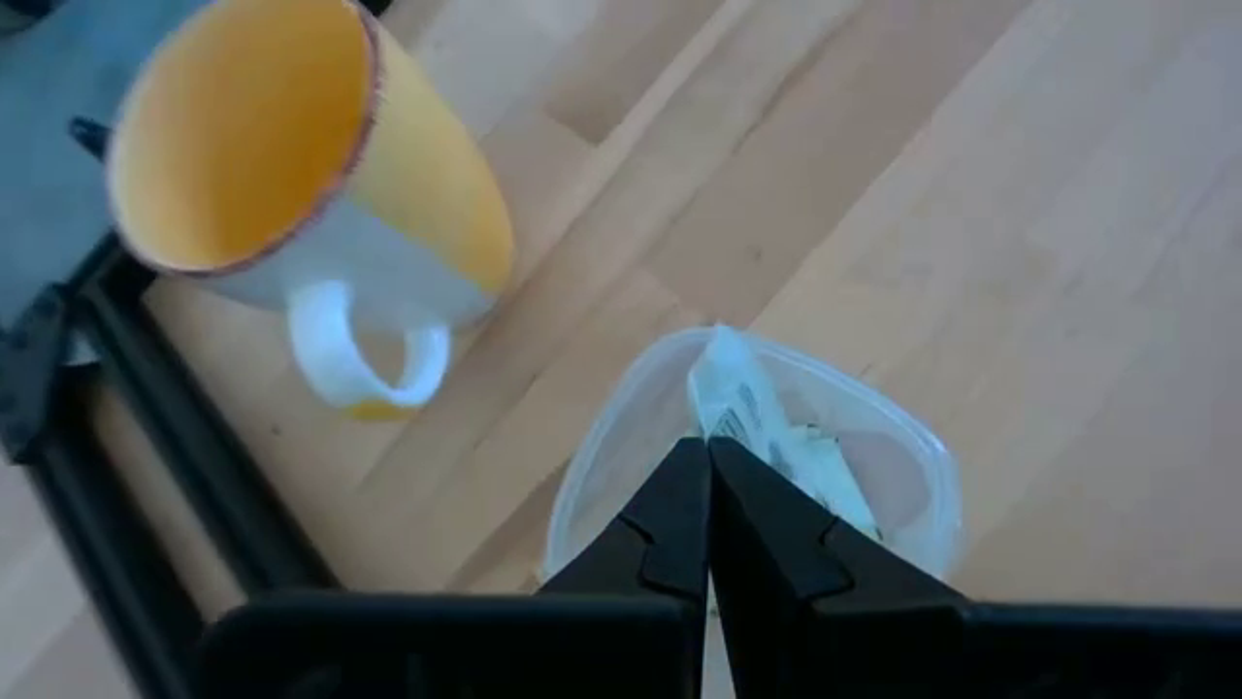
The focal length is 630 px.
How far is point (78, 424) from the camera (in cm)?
27.9
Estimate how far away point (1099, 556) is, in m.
0.173
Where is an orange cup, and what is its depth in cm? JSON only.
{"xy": [292, 158], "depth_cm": 19.5}
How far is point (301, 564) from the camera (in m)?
0.226
